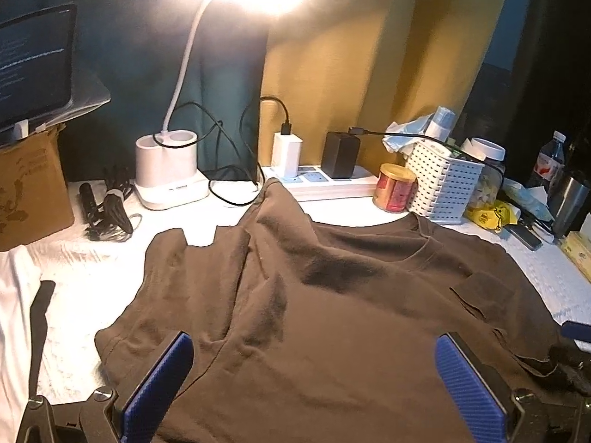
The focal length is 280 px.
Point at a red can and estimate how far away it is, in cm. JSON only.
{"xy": [394, 188], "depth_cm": 39.6}
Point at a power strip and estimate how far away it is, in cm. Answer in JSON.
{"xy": [332, 183], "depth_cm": 40.3}
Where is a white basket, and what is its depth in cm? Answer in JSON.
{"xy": [445, 183], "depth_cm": 37.0}
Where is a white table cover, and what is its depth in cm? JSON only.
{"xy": [87, 262], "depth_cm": 22.1}
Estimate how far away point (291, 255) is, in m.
0.273
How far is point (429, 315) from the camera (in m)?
0.259
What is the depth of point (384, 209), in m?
0.419
